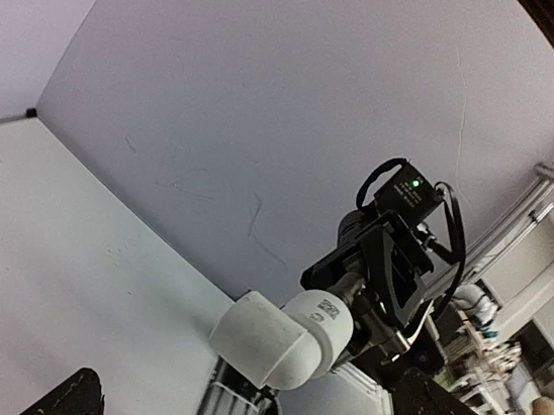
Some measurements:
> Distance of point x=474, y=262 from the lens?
Roughly 70.1 cm.
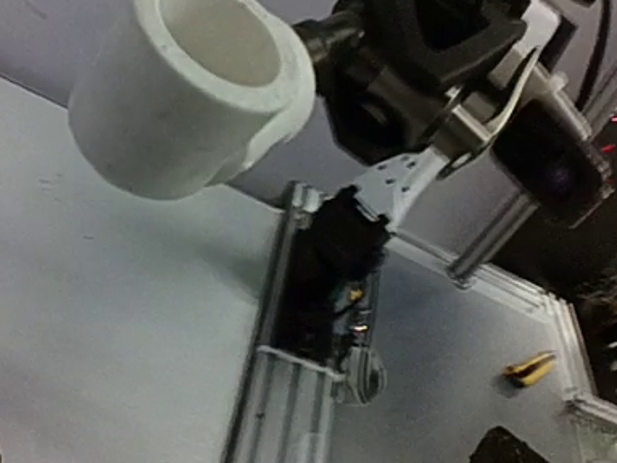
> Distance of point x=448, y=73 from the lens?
Roughly 15.6 cm.
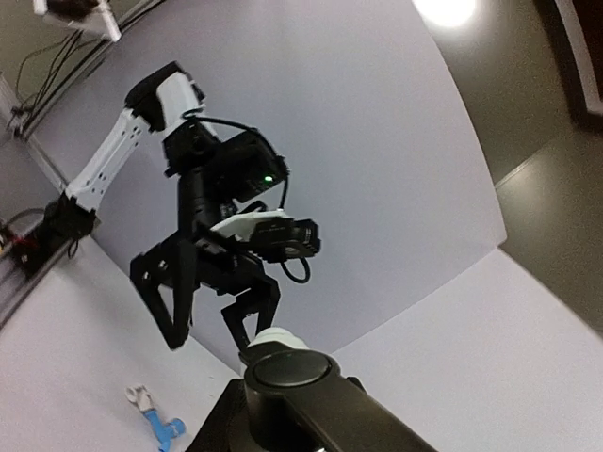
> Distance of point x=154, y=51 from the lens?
Roughly 58.9 cm.
